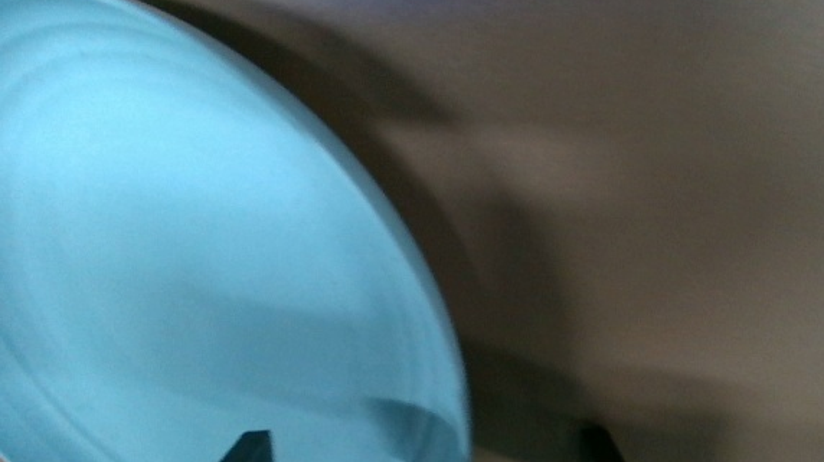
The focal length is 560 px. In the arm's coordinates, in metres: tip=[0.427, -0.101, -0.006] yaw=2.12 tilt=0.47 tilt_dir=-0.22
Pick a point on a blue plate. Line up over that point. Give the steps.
Blue plate: at (212, 278)
Spot straight below the gripper: (427, 439)
Error right in the image ≈ -0.067 m
Error up in the image ≈ 0.043 m
Image right, in the arm's axes = (cos(yaw), sin(yaw)) = (cos(2.12), sin(2.12)) = (-0.522, 0.853)
Image up, in the arm's axes = (-sin(yaw), cos(yaw)) = (-0.853, -0.522)
Move = error right × image right + error up × image up = -0.067 × (-0.522, 0.853) + 0.043 × (-0.853, -0.522) = (-0.002, -0.080) m
Target = tip + move = (0.427, -0.101) + (-0.002, -0.080) = (0.425, -0.181) m
Distance to move = √((-0.002)² + (-0.080)²) = 0.080 m
Lined up to begin with (within 0.02 m)? 0.080 ≥ 0.02, so no
